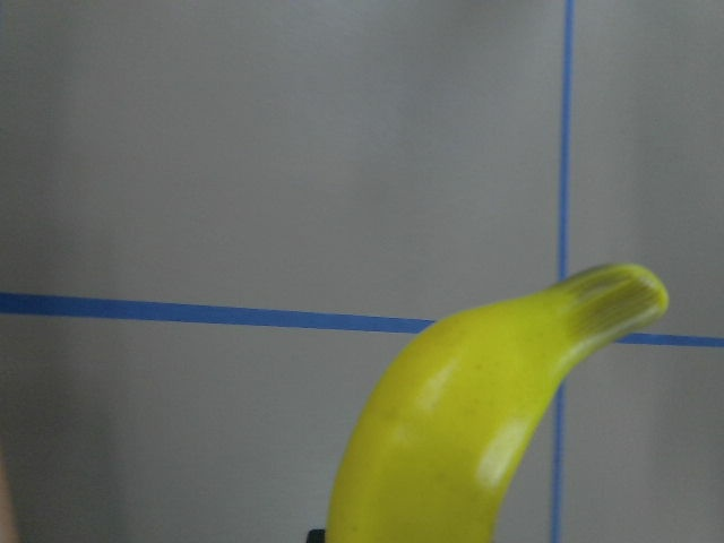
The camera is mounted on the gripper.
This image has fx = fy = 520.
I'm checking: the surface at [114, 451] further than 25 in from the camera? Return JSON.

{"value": false}

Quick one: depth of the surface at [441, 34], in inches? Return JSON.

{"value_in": 14.8}

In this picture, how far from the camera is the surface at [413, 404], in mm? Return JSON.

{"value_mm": 116}

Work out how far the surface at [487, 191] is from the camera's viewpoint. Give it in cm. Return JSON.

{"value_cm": 39.5}

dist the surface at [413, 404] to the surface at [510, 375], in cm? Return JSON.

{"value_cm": 2.3}

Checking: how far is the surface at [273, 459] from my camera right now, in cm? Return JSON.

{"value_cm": 31.4}

